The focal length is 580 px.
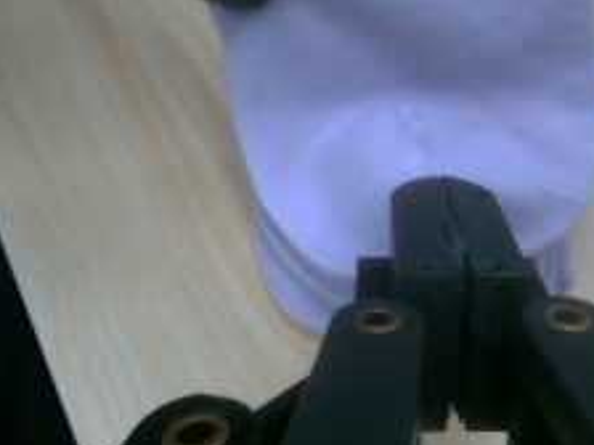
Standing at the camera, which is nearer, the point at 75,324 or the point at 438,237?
the point at 438,237

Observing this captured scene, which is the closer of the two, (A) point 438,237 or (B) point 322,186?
(A) point 438,237

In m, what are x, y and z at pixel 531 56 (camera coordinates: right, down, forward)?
(0.041, -0.029, 0.096)

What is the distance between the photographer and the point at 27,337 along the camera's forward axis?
0.267 m

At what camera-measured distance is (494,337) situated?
0.069 m

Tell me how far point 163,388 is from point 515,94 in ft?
0.338

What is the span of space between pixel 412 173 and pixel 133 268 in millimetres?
86

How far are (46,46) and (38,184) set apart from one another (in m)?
0.052

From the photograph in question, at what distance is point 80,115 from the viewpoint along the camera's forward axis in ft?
0.595

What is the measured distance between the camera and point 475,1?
94 millimetres

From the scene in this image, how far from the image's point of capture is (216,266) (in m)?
0.152

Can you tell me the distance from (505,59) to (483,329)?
0.052 metres

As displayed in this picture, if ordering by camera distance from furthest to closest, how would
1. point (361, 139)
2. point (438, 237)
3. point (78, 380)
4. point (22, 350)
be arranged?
point (22, 350), point (78, 380), point (361, 139), point (438, 237)

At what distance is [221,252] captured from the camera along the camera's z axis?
0.502 ft

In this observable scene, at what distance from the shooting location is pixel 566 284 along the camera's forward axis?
12.7 centimetres

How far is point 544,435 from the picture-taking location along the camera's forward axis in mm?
60

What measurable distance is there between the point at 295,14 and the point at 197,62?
80 mm

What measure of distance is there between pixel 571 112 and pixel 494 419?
55mm

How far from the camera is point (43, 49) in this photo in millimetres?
196

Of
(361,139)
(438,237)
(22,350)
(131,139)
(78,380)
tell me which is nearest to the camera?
(438,237)

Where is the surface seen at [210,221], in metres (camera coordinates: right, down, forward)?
(-0.022, -0.001, 0.157)

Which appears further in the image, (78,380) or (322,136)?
(78,380)

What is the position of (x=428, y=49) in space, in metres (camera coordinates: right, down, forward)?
(0.024, -0.031, 0.100)
